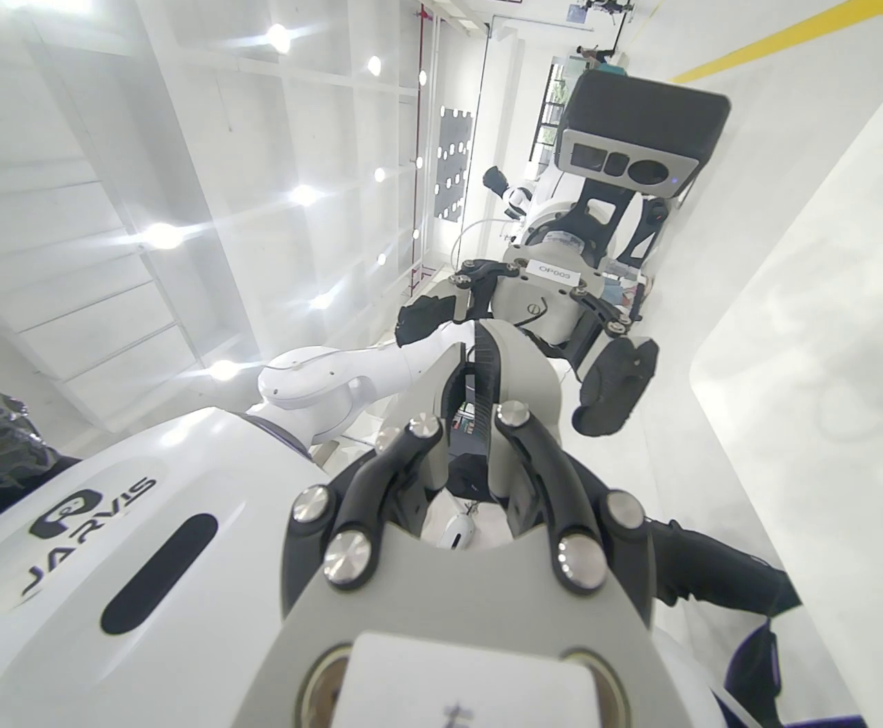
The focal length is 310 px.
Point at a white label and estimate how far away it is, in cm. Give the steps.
Position in the image: (541, 269)
Opposite edges: (527, 265), (579, 281)
Apparent size = √((579 − 527)² + (281 − 265)²) = 54 px
True size ≈ 3.5 cm
Distance = focal length × true size / apparent size = 310 × 3.5 / 54 = 20.1 cm
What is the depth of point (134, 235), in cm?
307.9
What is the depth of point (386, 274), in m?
6.224
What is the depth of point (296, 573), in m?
0.062
